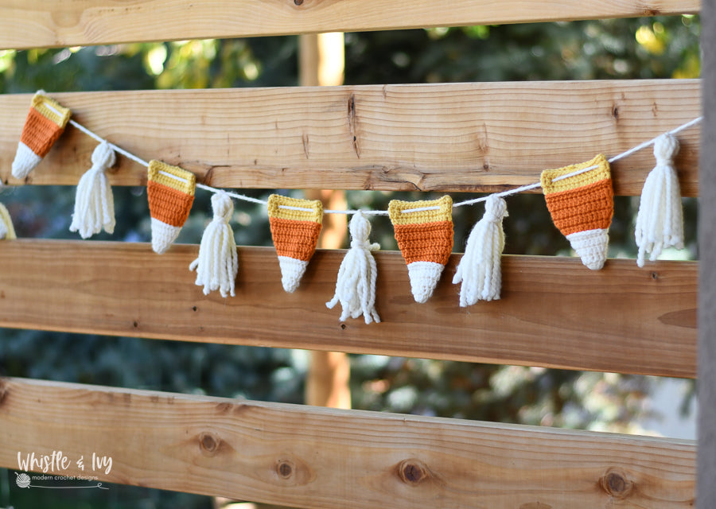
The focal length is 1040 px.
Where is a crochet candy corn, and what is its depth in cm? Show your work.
Pixel: (582, 207)
Opposite edges: (573, 165), (596, 270)
Apparent size = sqrt((596 - 573)**2 + (270 - 165)**2) = 107 px
Physical size ~ 11.8 cm
Distance from the camera = focal length * physical size / apparent size = 1040 * 11.8 / 107 = 114.7 cm
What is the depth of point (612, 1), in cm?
113.6
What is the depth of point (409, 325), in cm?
125.2
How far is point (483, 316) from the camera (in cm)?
122.4
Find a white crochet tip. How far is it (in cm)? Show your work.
Pixel: (590, 246)
Opposite edges: (580, 231), (603, 266)
Apparent size = sqrt((603 - 580)**2 + (266 - 231)**2) = 42 px
Physical size ~ 4.5 cm
Distance from the camera = focal length * physical size / apparent size = 1040 * 4.5 / 42 = 111.4 cm
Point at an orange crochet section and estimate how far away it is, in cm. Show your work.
Pixel: (582, 207)
Opposite edges: (551, 215), (613, 200)
Apparent size = sqrt((613 - 551)**2 + (215 - 200)**2) = 64 px
Physical size ~ 7.0 cm
Distance from the camera = focal length * physical size / apparent size = 1040 * 7.0 / 64 = 113.8 cm
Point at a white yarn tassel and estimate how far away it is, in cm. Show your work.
Pixel: (659, 203)
Opposite edges: (651, 261), (667, 134)
Apparent size = sqrt((667 - 651)**2 + (261 - 134)**2) = 128 px
Physical size ~ 13.6 cm
Distance from the camera = focal length * physical size / apparent size = 1040 * 13.6 / 128 = 110.5 cm
